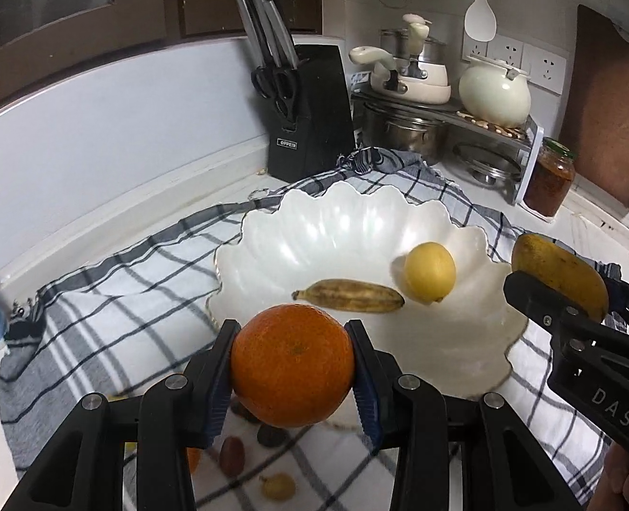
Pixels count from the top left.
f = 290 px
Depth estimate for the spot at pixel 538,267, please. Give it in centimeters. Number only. 11.8
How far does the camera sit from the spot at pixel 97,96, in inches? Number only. 10.0
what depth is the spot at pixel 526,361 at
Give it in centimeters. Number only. 24.2
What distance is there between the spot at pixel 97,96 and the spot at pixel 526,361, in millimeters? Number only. 590
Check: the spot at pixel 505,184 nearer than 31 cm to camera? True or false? false
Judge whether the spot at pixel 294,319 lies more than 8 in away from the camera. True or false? false
